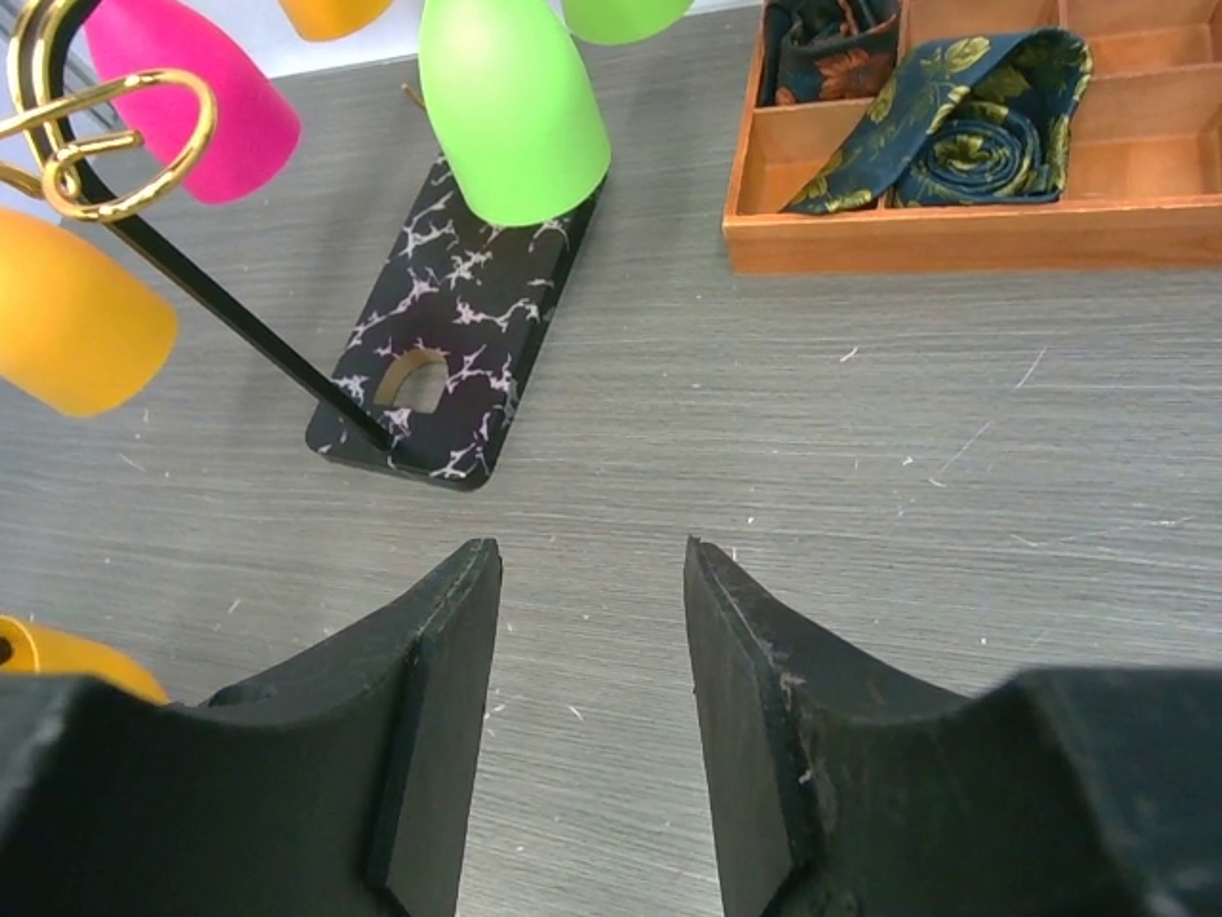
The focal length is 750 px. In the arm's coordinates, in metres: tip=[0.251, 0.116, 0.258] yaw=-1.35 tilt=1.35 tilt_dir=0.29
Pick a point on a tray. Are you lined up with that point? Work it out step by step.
Tray: pixel (1138, 205)
Spot straight below the gripper: (753, 722)
Error right in the image ≈ 0.212 m
Error up in the image ≈ 0.221 m
Image right, in the arm's axes = (cos(yaw), sin(yaw)) = (cos(-1.35), sin(-1.35)) = (0.219, -0.976)
Image up, in the arm's axes = (-sin(yaw), cos(yaw)) = (0.976, 0.219)
Move = error right × image right + error up × image up = 0.212 × (0.219, -0.976) + 0.221 × (0.976, 0.219) = (0.262, -0.159) m
New position = tip + move = (0.251, 0.116) + (0.262, -0.159) = (0.513, -0.043) m
Length of the move = √(0.262² + (-0.159)²) = 0.306 m
Lined up (within 0.02 m)? 0.306 ≥ 0.02, so no
